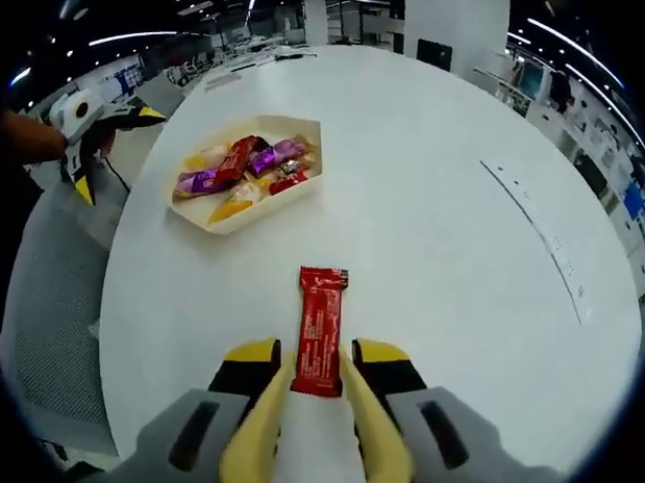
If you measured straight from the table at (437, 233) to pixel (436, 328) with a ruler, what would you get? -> approx. 93 millimetres
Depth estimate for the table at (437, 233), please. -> approx. 196 millimetres
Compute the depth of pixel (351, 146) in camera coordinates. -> approx. 280 millimetres
